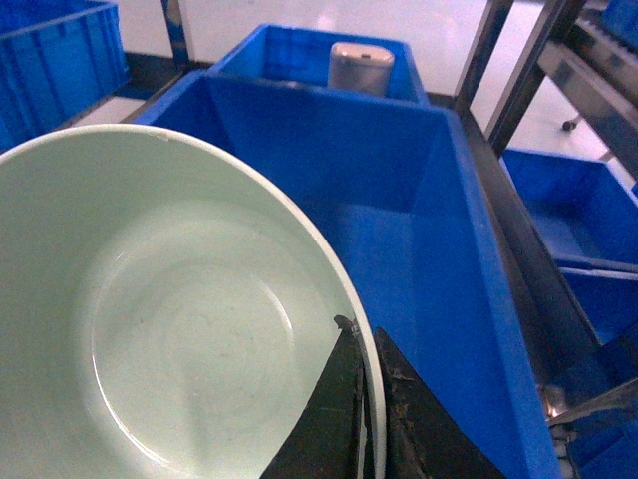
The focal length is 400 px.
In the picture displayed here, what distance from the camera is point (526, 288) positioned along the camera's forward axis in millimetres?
553

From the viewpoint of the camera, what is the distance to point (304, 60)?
0.904 meters

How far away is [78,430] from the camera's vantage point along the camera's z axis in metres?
0.123

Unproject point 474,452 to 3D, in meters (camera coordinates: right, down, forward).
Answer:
(0.023, 0.033, 0.064)

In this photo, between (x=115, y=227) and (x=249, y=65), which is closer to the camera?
(x=115, y=227)

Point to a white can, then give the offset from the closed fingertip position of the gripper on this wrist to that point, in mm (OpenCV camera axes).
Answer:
(361, 68), offset (58, -380, 692)

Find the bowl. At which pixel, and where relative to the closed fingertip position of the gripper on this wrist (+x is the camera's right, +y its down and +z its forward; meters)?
(160, 319), offset (-0.062, 0.000, 0.024)

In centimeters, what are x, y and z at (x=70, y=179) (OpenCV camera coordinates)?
(-6.5, -1.7, 9.9)

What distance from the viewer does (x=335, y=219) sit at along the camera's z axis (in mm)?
599

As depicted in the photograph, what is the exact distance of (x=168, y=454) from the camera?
12.3 centimetres

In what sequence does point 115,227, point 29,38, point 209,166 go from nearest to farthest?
point 209,166, point 115,227, point 29,38

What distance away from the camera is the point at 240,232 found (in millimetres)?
114

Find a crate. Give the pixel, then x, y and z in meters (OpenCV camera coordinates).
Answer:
(419, 210), at (0.129, -0.052, 0.562)

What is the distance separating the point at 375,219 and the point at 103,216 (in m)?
0.514

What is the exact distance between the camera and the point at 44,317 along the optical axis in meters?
0.120

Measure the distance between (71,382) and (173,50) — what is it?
952 millimetres

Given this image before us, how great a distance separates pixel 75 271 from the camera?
12.1 cm

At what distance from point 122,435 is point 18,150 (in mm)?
90

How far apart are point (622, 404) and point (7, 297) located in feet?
1.440

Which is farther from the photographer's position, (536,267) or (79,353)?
(536,267)
